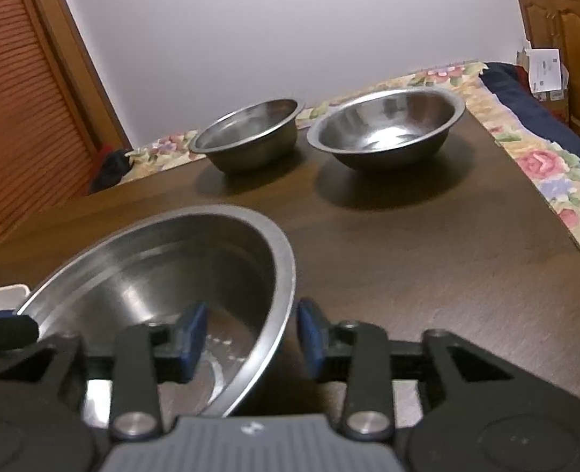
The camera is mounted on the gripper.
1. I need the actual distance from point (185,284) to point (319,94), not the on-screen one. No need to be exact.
84 inches.
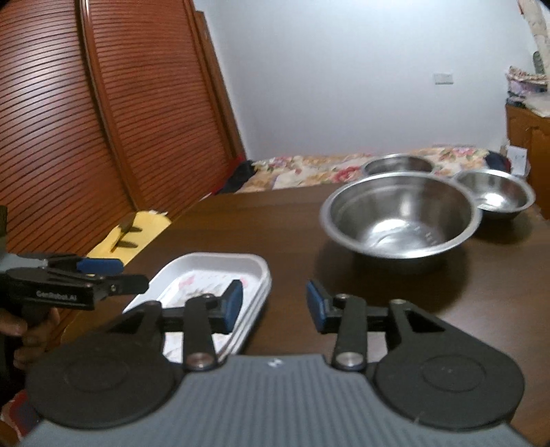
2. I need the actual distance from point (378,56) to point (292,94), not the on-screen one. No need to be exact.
34 inches.
